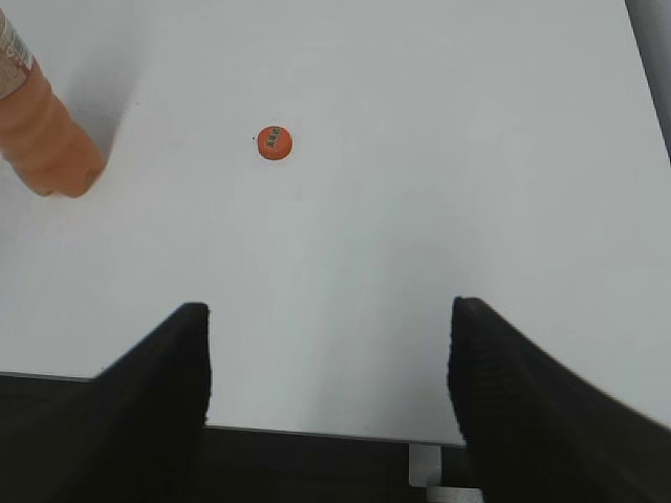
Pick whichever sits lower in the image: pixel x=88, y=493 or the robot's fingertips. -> Pixel x=88, y=493.
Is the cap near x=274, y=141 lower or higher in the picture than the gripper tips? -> Higher.
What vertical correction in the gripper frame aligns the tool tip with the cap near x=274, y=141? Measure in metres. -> Down: 0.038 m.
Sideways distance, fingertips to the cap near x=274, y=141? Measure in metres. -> Left: 0.044 m.
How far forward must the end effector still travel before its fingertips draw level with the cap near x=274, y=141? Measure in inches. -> Around 13.1 in.
